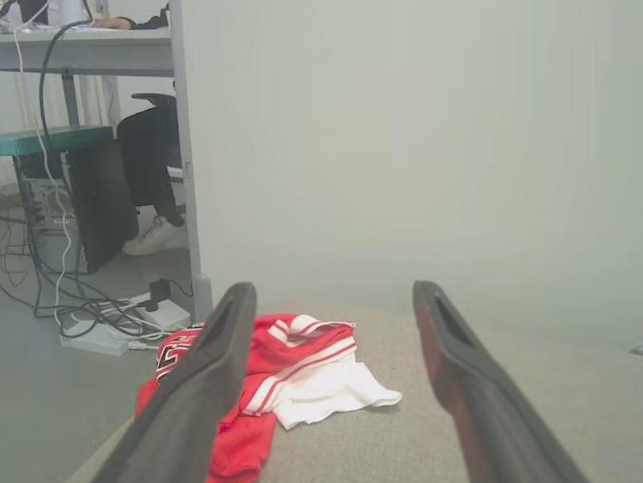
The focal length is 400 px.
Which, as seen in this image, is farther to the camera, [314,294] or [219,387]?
[314,294]

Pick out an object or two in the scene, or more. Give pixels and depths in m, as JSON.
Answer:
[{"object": "desk", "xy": [26, 41], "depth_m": 0.920}]

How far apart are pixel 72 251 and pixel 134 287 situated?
0.923 feet

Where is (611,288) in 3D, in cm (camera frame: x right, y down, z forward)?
(53.7, 8.6, 69.7)

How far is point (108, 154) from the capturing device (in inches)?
65.07

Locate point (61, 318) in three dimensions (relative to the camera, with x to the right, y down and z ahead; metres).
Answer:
(-0.785, 0.234, 1.208)

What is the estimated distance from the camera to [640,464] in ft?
0.962

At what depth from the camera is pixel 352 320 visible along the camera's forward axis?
536 millimetres

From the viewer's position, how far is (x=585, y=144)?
647 mm

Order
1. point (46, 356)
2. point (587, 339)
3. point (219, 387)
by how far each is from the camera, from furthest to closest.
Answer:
1. point (46, 356)
2. point (587, 339)
3. point (219, 387)

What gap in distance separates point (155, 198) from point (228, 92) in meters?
1.130

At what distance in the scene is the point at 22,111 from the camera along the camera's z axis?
2.500 m

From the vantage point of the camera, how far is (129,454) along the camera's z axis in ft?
0.190

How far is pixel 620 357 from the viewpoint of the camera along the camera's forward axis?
17.91 inches

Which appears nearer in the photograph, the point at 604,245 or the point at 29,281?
the point at 604,245

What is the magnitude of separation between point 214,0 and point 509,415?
87.2 centimetres

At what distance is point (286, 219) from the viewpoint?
2.803 ft

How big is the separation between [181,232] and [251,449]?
1.684 m
